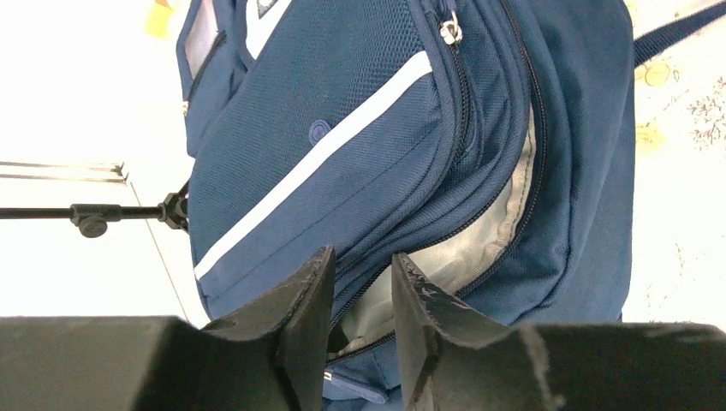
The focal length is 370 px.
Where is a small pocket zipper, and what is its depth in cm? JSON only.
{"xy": [220, 38], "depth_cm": 28.4}
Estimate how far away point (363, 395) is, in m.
0.186
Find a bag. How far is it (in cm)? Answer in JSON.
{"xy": [412, 126], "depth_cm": 14.5}
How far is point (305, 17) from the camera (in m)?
0.196
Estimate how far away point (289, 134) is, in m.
0.199
